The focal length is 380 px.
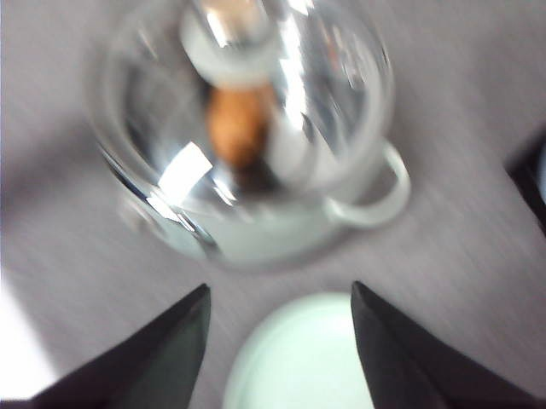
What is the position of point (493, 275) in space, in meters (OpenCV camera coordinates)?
(0.213, 0.072, 0.388)

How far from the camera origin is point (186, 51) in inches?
11.07

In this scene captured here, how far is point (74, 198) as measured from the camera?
1.363ft

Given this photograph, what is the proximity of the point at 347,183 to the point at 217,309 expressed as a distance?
0.598 ft

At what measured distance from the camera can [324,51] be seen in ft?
1.178

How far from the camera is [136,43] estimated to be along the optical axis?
34.1 centimetres

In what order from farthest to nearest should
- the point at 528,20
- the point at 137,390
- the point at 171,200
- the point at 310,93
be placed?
the point at 528,20 > the point at 310,93 > the point at 171,200 > the point at 137,390

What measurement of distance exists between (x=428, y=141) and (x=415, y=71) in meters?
0.105

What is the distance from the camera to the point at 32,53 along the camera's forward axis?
0.493 m

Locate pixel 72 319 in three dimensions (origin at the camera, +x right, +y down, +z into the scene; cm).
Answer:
(-19.7, 10.9, 36.6)

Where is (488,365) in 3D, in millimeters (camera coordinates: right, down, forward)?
(190, 149, 354)

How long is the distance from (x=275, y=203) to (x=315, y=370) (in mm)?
172

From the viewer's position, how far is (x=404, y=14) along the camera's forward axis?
53.2cm

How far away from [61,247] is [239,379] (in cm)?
22.3

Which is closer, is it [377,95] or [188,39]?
[188,39]

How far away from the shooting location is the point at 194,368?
10.7 centimetres

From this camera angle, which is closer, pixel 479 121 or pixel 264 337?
pixel 264 337

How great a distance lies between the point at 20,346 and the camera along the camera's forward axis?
355mm

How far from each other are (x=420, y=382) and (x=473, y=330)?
33.9 centimetres

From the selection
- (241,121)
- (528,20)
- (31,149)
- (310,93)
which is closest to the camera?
(241,121)

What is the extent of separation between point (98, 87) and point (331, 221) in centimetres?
21.7

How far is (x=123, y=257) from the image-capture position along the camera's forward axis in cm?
39.0

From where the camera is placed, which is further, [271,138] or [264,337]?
[271,138]
